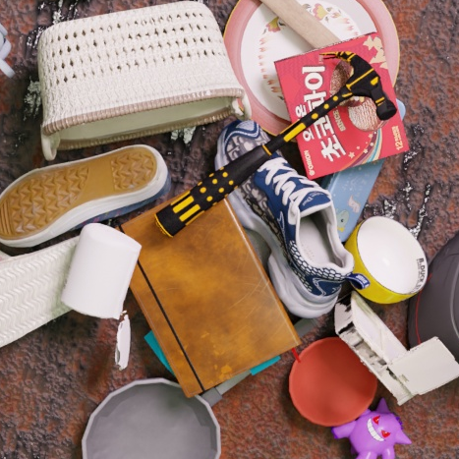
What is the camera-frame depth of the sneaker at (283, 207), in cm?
111.2
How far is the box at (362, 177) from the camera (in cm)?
119.7
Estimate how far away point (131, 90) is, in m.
1.002
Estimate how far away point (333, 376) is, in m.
1.202
